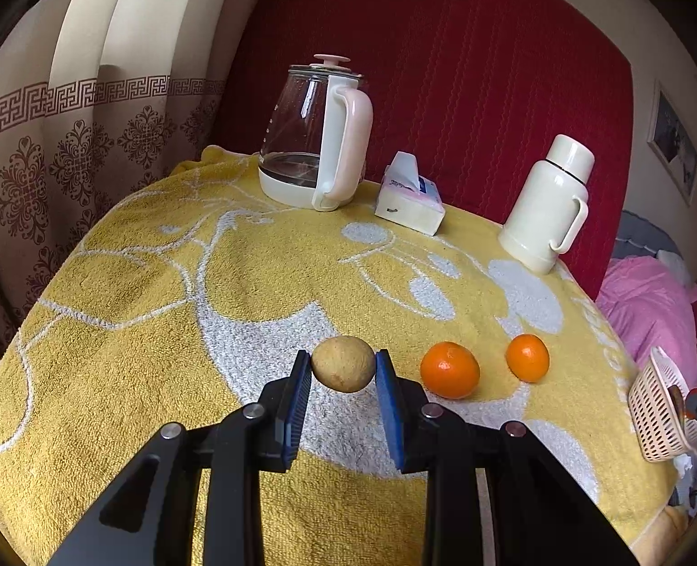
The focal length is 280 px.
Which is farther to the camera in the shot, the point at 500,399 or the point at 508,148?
the point at 508,148

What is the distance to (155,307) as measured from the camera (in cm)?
16.2

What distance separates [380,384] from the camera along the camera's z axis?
10.4 cm

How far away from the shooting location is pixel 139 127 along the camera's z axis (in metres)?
0.406

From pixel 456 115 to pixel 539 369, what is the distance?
0.871 m

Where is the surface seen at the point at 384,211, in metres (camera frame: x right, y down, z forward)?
(0.050, -0.099, 0.374)

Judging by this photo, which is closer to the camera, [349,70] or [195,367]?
[195,367]

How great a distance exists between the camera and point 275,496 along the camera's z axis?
3.97 inches

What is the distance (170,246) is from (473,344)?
286 millimetres

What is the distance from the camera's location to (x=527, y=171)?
0.807 m

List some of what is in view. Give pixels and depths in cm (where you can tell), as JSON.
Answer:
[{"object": "cream thermos", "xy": [547, 205], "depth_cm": 36.0}, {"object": "basket", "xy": [654, 409]}, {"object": "glass kettle", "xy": [316, 133]}, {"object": "brown oval fruit", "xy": [342, 363], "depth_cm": 11.2}, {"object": "tissue box", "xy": [409, 198], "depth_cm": 35.8}]

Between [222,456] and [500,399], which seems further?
[500,399]

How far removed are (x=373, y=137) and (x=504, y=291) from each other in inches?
27.36

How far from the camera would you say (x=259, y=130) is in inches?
31.93

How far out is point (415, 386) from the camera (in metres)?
0.094

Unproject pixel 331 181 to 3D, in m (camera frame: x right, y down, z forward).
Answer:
(-0.020, -0.116, 0.303)

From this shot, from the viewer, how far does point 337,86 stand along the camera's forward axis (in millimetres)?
257

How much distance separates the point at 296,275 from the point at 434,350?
12.8cm
